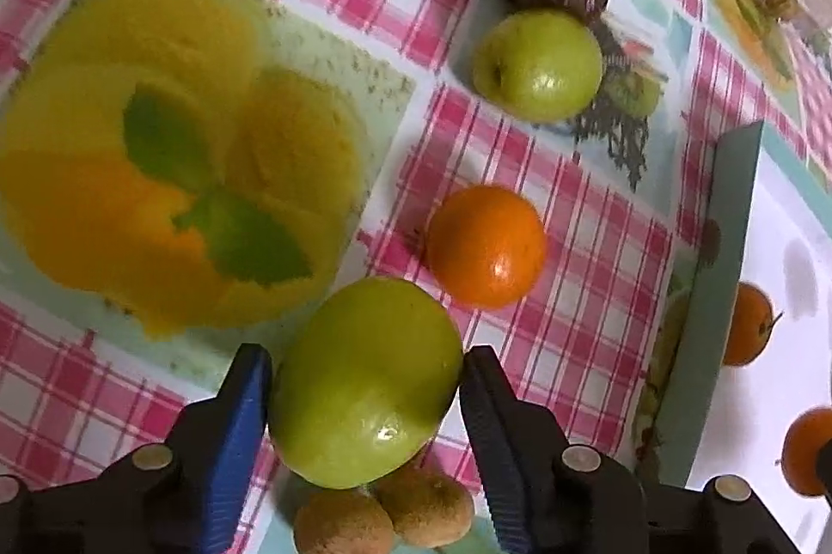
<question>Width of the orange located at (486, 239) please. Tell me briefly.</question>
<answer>I'd estimate 3.4 centimetres.</answer>
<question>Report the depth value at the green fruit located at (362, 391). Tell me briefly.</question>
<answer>It's roughly 9.9 centimetres from the lens.</answer>
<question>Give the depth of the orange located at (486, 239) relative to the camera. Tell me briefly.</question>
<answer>13.6 centimetres from the camera.</answer>
